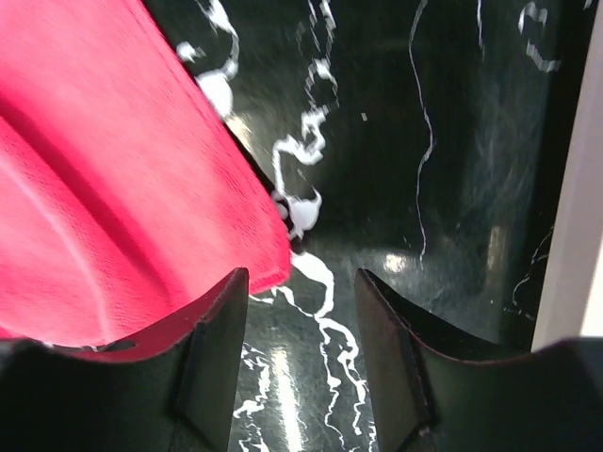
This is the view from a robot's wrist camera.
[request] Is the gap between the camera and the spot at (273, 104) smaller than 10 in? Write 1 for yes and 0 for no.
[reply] 1
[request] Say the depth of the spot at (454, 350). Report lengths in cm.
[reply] 6.9 cm
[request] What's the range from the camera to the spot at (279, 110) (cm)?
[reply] 15.1 cm
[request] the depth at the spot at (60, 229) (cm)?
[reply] 17.4 cm
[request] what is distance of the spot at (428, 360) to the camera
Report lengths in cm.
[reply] 6.3 cm
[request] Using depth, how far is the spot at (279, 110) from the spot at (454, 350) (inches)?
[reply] 4.5 in
